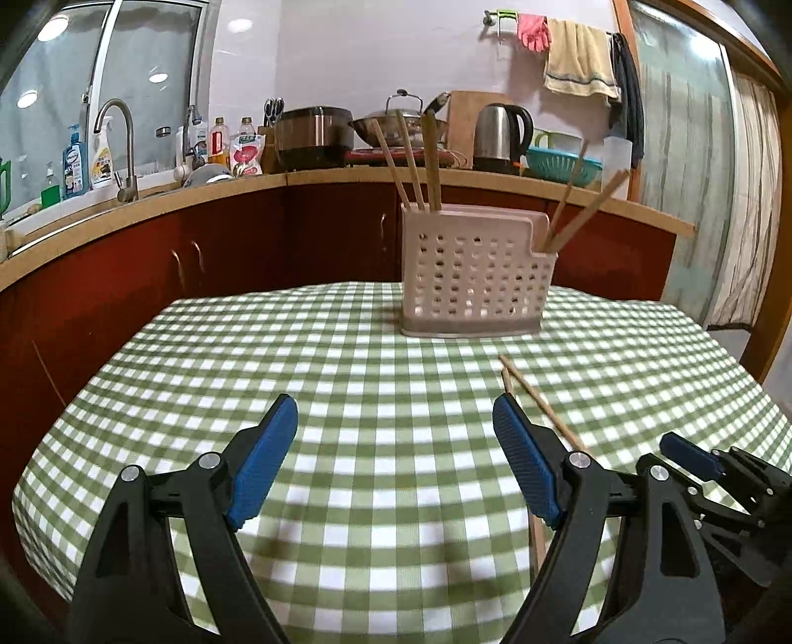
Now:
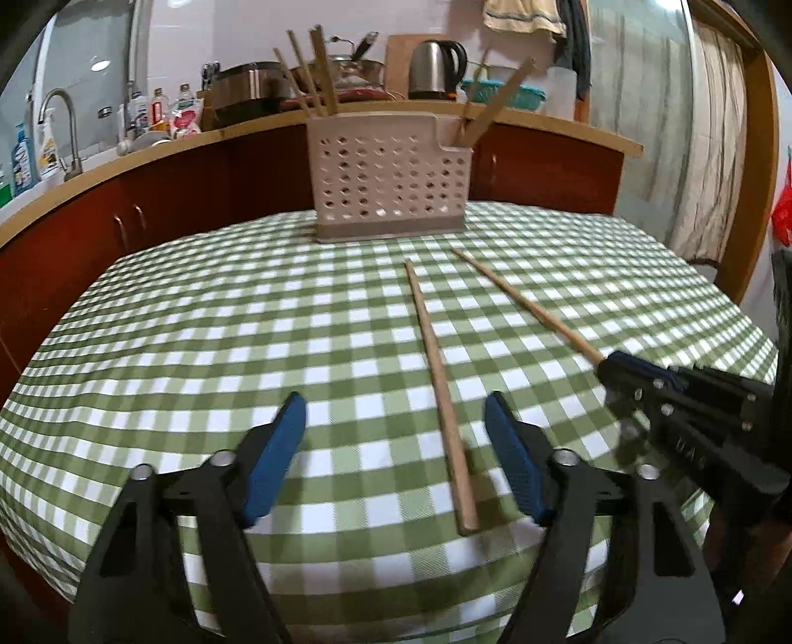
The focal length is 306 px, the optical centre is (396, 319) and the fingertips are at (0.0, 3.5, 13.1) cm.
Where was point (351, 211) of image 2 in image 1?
[440, 309]
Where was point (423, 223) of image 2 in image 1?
[505, 324]
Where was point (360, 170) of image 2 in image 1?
[454, 270]
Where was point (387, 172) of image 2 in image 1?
[480, 275]
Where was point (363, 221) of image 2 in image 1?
[450, 319]
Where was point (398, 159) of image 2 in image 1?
[491, 263]
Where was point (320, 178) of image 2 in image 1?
[414, 272]
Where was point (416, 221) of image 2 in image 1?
[499, 322]
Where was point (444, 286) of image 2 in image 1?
[528, 401]
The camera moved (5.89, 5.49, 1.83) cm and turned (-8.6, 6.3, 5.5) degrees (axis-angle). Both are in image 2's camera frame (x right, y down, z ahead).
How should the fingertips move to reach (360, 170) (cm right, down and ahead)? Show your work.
In image 1: (454, 270)
Lens distortion: too large to triangulate
Depth by eye ≈ 29.7 cm
Right of the camera ≈ -3.9 cm
Down from the camera ≈ -16.0 cm
Offset = (right, down, depth) - fingertips = (-3.9, -16.0, 29.7) - (0.0, 3.5, 13.1) = (-3.9, -19.5, 16.6) cm
Between the fingers? no
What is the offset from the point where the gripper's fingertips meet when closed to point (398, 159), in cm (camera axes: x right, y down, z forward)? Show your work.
In image 1: (491, 263)
Lens distortion: too large to triangulate
Depth by eye ≈ 29.7 cm
Right of the camera ≈ 0.2 cm
Down from the camera ≈ -17.2 cm
Offset = (right, down, depth) - fingertips = (0.2, -17.2, 29.7) - (0.0, 3.5, 13.1) = (0.2, -20.7, 16.6) cm
Between the fingers? no
